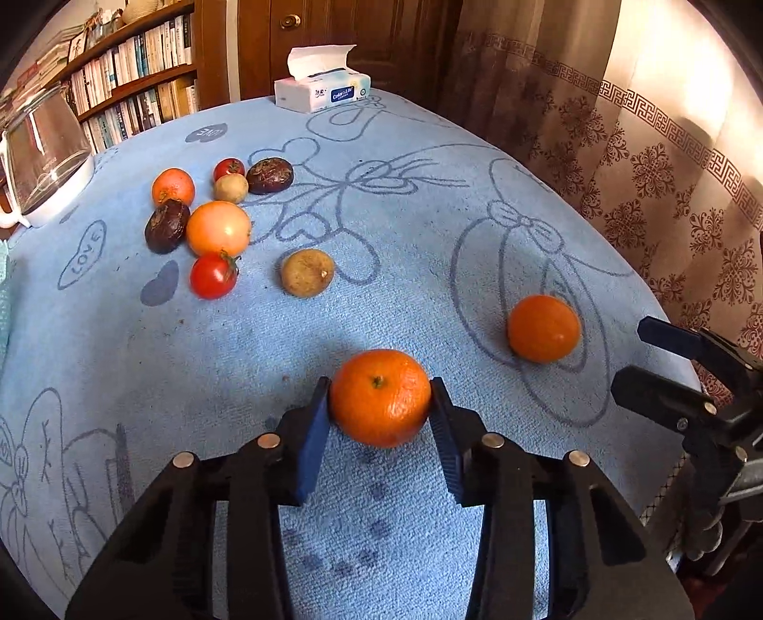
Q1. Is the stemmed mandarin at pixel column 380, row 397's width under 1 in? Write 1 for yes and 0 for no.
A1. 0

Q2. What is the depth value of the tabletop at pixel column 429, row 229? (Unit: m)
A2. 0.202 m

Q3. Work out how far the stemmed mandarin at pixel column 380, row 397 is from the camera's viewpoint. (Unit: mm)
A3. 98 mm

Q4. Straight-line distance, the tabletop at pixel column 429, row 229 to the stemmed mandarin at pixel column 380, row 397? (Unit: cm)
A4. 14.1 cm

